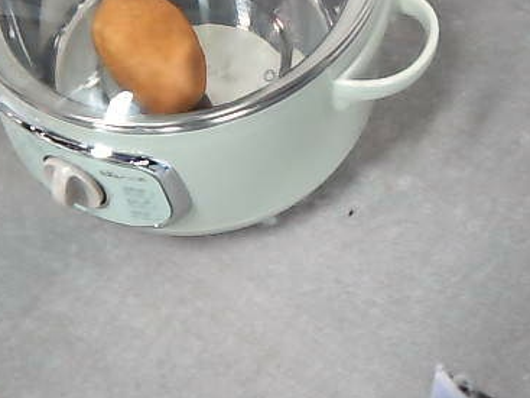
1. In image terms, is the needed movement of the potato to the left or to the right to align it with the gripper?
right
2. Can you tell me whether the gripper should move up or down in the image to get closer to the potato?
up
